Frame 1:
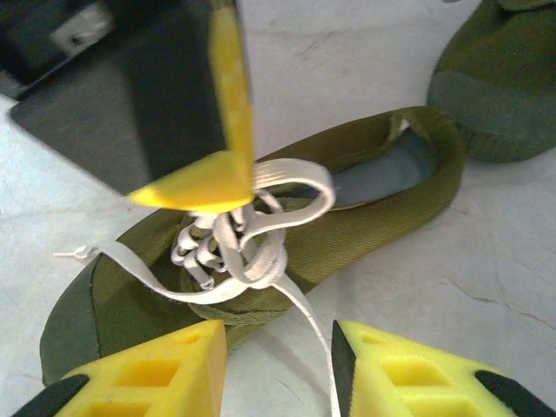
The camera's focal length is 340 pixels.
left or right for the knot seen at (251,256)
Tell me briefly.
It's left for the knot seen at (251,256).
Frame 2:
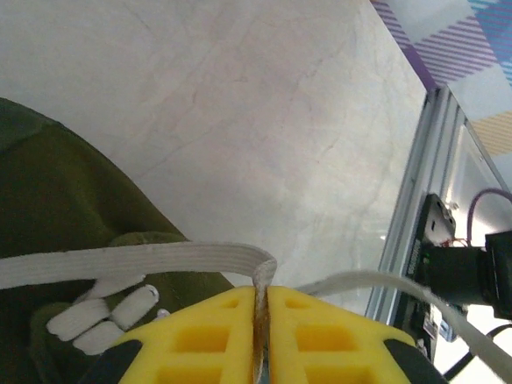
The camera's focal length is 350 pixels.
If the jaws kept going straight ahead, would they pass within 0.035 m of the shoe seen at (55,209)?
no
